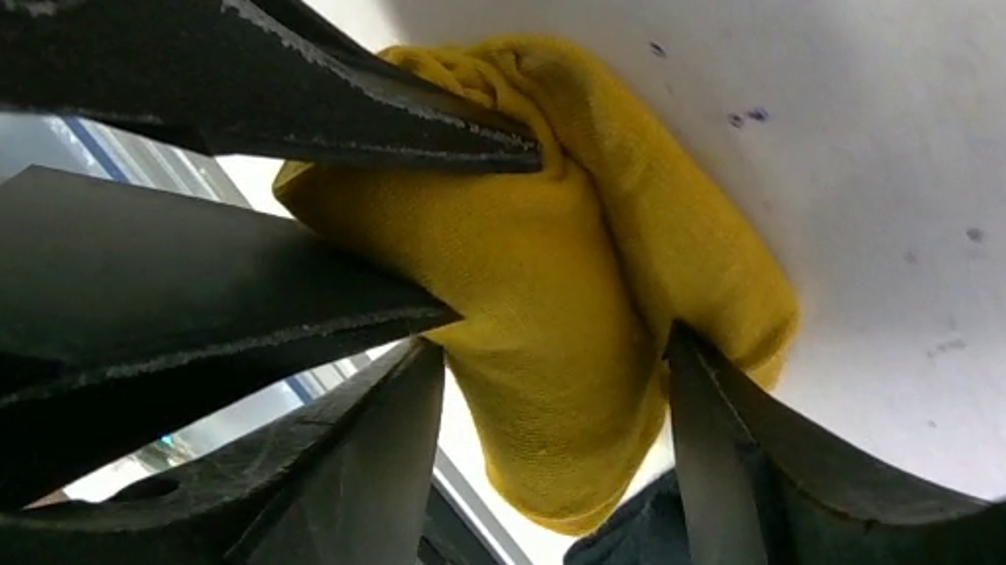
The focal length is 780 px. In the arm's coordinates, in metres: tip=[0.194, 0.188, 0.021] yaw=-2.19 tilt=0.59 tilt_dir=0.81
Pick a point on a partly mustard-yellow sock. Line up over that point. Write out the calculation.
Partly mustard-yellow sock: pixel (569, 266)
Where the gripper would land: (555, 344)
Gap right in the image: about 0.007 m
Gap up in the image: about 0.030 m
Image right, in the arm's axes = (cos(yaw), sin(yaw)) = (cos(-2.19), sin(-2.19)) = (-0.580, -0.814)
Image up, in the arm's axes = (-sin(yaw), cos(yaw)) = (0.814, -0.580)
Move = gap right * image right + gap up * image up = 0.007 * (-0.580, -0.814) + 0.030 * (0.814, -0.580) = (0.020, -0.023) m
Goal = tip + move = (0.194, 0.188) + (0.020, -0.023) = (0.214, 0.165) m
Length of the move = sqrt(0.020^2 + (-0.023)^2) = 0.030 m
Lined up before the move (within 0.02 m)? 0.030 >= 0.02, so no
